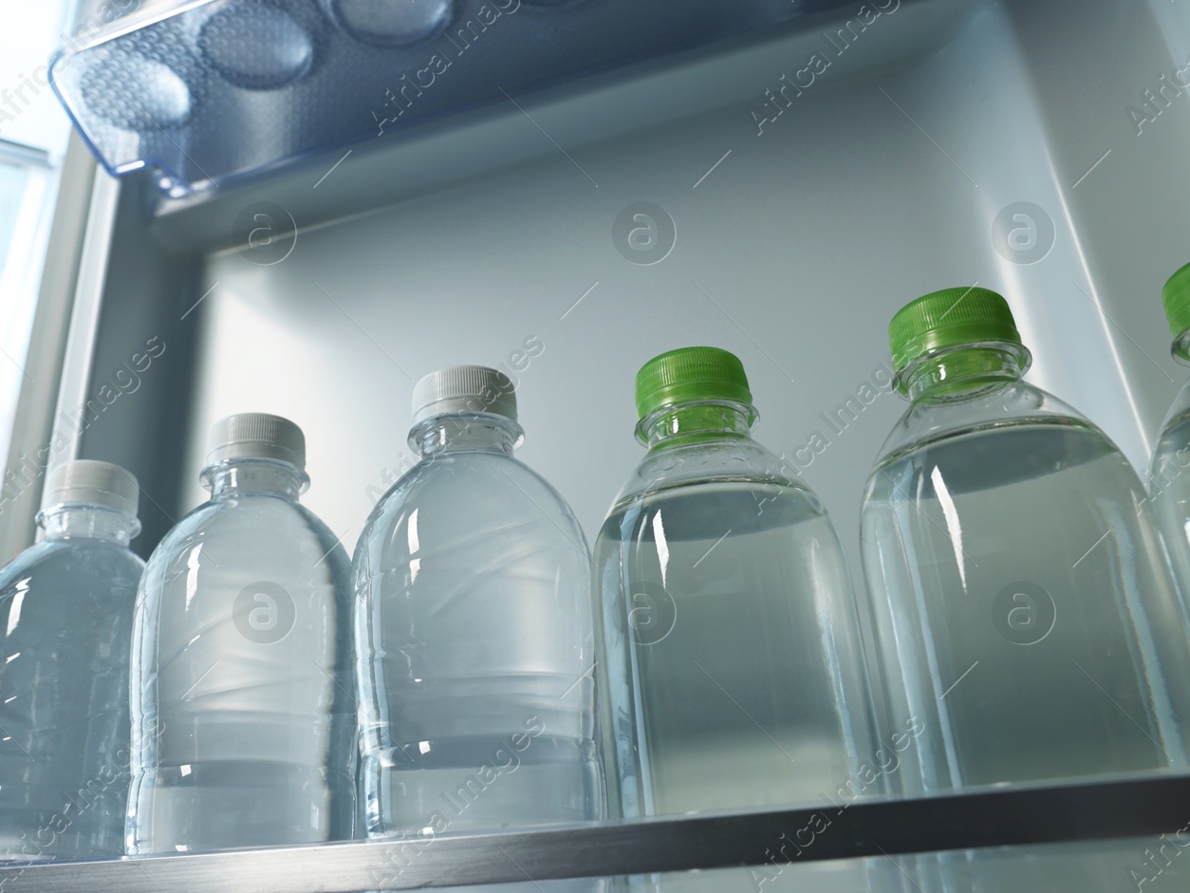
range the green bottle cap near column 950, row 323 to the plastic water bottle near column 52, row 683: 11.2 inches.
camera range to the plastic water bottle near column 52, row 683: 15.2 inches.
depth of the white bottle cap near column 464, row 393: 13.6 inches.
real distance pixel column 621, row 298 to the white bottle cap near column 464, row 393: 4.2 inches.
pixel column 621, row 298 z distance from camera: 16.9 inches.
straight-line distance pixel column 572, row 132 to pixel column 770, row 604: 8.7 inches.
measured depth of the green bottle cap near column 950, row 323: 12.3 inches.
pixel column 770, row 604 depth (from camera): 12.5 inches.
